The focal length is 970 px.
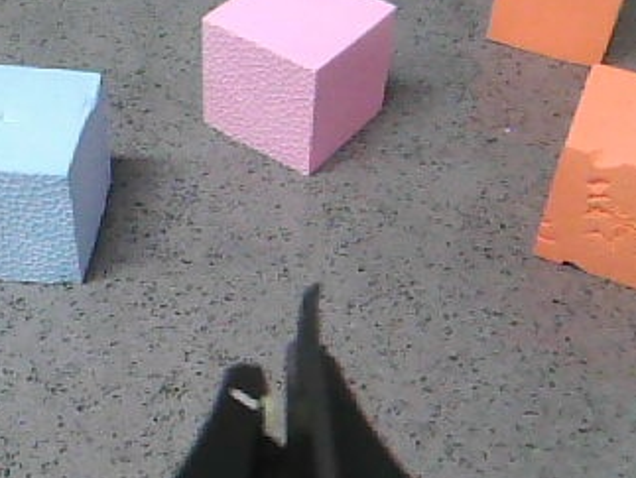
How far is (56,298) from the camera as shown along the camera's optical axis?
370mm

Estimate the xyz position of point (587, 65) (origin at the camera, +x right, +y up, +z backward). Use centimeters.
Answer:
(13.7, 8.8, -49.7)

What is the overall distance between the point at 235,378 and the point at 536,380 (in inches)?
10.52

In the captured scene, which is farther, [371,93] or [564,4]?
[564,4]

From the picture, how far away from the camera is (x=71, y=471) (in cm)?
32.1

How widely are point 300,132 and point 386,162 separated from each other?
47mm

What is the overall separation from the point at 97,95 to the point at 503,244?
0.575 ft

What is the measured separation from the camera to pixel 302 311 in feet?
0.450

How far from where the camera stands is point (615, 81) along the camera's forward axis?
38.9 centimetres

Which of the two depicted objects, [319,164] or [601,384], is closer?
[601,384]

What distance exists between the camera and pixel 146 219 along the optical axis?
0.402 meters

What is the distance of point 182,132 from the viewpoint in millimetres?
442

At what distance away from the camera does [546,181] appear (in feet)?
1.425

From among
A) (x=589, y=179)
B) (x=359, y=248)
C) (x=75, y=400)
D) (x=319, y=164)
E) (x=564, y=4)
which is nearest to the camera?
(x=75, y=400)

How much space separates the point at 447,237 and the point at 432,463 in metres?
0.107

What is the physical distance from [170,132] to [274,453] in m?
0.358

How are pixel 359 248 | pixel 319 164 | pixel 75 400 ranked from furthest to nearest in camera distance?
pixel 319 164 > pixel 359 248 > pixel 75 400

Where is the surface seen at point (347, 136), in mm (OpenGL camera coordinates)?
(14, 47, -442)

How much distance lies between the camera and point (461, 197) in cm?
42.4

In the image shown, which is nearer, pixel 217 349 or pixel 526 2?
pixel 217 349

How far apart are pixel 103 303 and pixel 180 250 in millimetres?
39

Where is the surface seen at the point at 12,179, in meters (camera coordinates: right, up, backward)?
(-0.107, 0.021, -0.336)

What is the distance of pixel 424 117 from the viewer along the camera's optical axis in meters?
0.461
